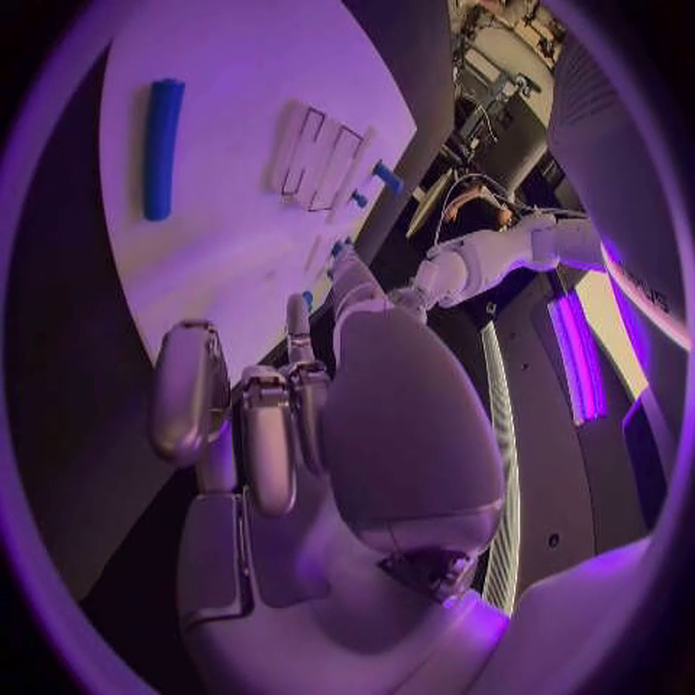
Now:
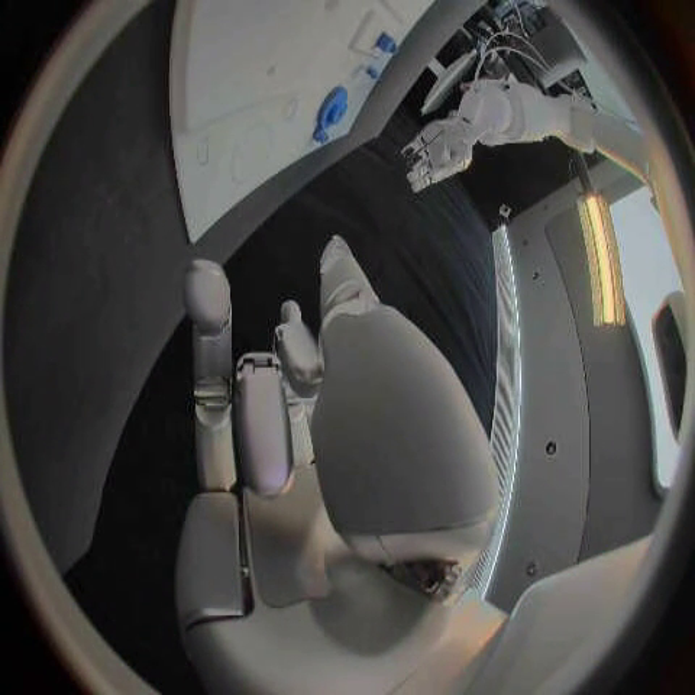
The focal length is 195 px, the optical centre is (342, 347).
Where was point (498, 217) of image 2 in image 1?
[486, 315]
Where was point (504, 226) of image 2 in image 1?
[492, 323]
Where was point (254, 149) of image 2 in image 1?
[231, 366]
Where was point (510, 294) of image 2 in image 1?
[502, 389]
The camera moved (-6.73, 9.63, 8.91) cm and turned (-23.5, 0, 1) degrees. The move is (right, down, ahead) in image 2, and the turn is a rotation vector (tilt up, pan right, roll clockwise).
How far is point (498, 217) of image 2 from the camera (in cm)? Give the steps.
Same point in image 1: (486, 315)
Lens distortion: too large to triangulate
Depth ≈ 195.5 cm
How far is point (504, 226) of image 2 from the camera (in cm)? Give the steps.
Same point in image 1: (492, 323)
Lens distortion: too large to triangulate
Depth ≈ 195.2 cm
